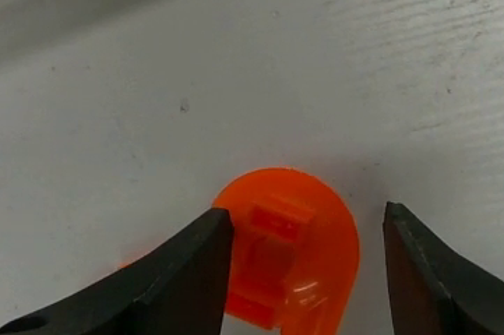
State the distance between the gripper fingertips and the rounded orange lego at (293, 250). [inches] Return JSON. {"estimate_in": 0.4}
